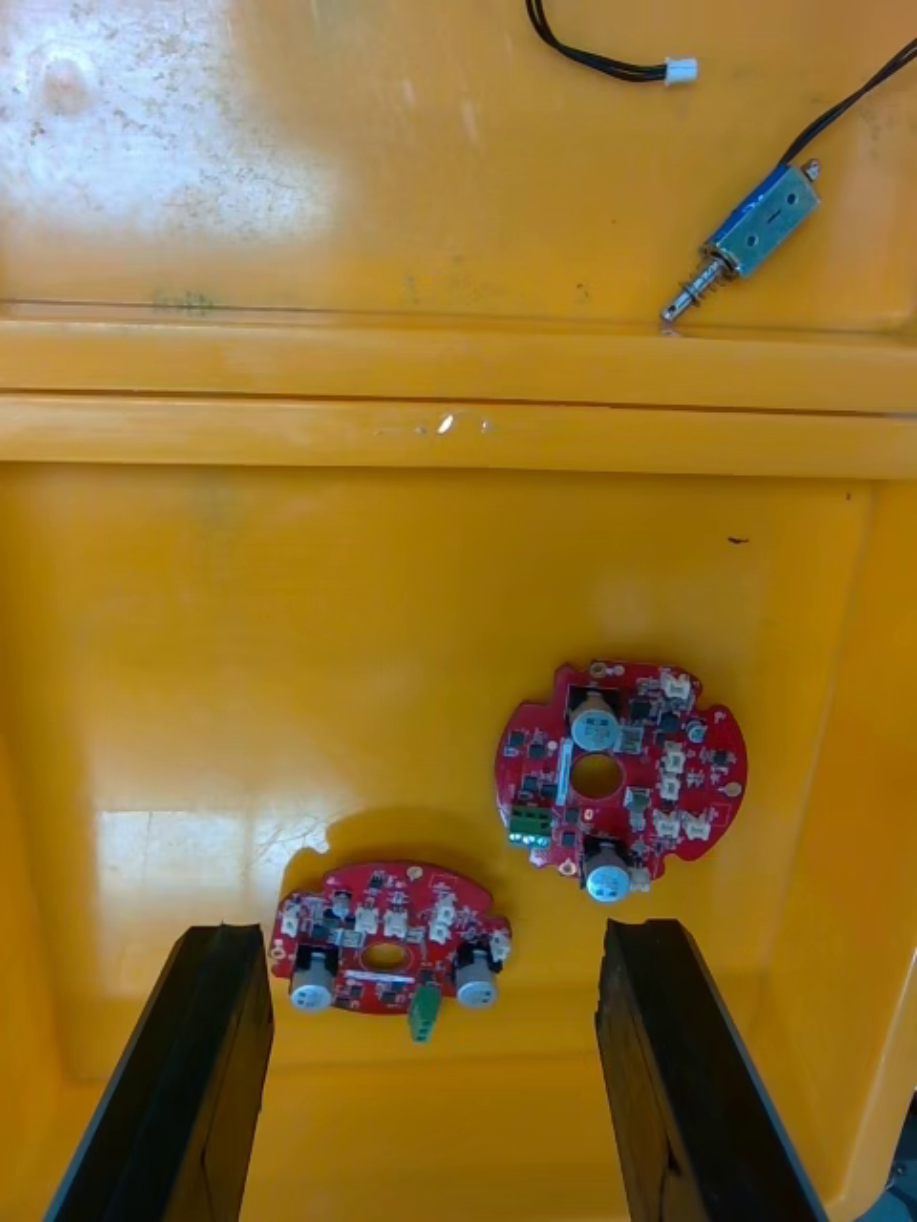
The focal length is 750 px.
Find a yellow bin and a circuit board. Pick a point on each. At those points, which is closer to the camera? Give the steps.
Yellow bin: pixel (310, 409), depth ~ 17.1 cm
Circuit board: pixel (667, 774), depth ~ 27.2 cm
Comparison: 17.1 < 27.2
Closer: yellow bin
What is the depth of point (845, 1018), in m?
0.28
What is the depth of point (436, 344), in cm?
16.9
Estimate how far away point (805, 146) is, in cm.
22.0
